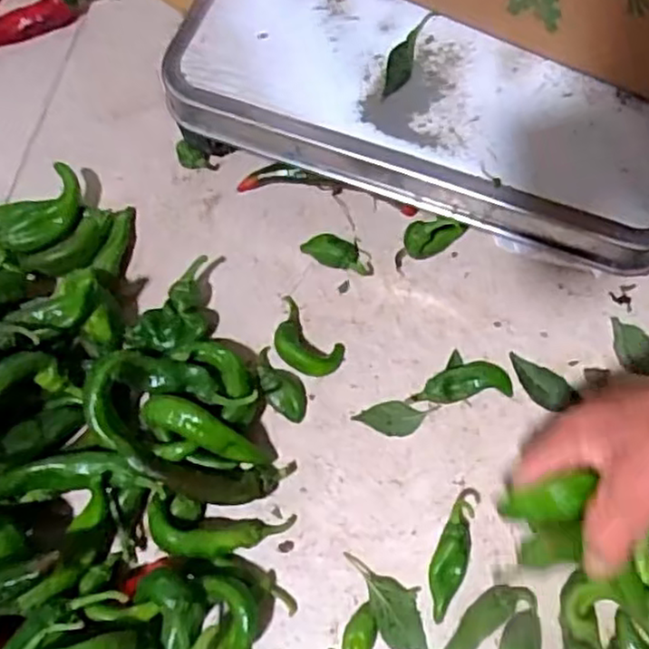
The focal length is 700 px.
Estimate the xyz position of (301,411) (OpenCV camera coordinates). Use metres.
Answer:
(-0.014, 0.055, 0.448)

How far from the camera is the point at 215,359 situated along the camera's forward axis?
44.3cm

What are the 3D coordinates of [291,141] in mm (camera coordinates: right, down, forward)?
(-20, -111, 430)

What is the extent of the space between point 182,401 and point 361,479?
12.0cm

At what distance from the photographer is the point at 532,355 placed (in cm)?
45.6

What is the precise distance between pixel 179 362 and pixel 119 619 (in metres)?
0.15

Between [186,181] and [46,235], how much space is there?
0.335ft

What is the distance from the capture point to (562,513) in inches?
13.43

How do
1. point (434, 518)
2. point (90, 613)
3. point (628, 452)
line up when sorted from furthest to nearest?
1. point (434, 518)
2. point (90, 613)
3. point (628, 452)

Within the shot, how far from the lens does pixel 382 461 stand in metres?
0.44

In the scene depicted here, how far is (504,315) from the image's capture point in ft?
1.52

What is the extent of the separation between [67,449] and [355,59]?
29.5 cm

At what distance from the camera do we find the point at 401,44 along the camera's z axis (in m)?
0.43

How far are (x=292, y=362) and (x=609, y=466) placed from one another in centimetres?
21.0

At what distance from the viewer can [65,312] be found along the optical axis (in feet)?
1.39

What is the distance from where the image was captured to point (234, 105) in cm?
42.9

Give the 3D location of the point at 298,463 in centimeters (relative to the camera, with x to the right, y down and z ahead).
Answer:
(-1.6, 8.7, 44.2)

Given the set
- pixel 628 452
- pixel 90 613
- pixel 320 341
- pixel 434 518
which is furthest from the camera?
pixel 320 341

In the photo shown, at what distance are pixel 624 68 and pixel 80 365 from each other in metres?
0.37

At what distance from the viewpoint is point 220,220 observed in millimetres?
499

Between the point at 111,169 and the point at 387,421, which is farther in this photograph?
the point at 111,169

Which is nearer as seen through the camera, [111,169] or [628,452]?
[628,452]

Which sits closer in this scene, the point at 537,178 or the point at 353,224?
the point at 537,178
